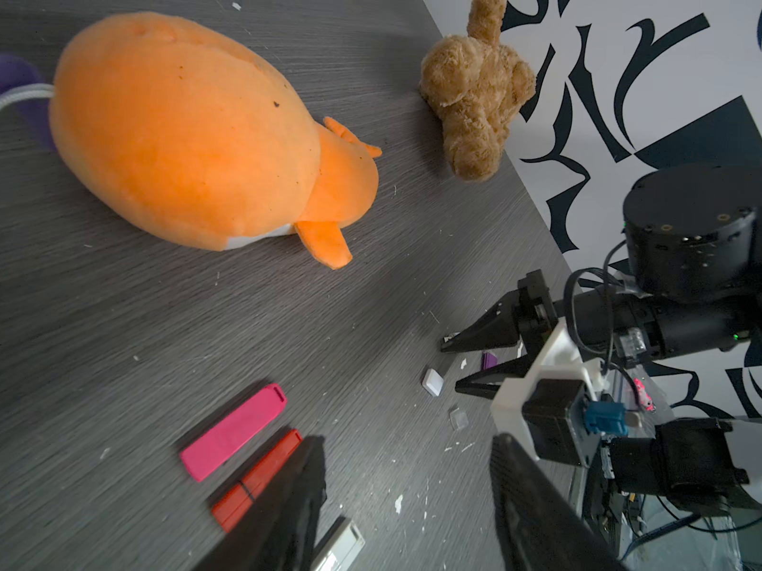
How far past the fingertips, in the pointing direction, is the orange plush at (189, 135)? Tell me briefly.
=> 86mm more.
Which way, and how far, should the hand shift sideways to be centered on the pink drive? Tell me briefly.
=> 99mm left, approximately.
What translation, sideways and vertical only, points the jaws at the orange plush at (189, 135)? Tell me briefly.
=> About 92mm left and 76mm up.
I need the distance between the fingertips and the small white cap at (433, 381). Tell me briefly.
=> My estimate: 202mm.
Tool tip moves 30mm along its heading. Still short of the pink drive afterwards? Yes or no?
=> Yes.
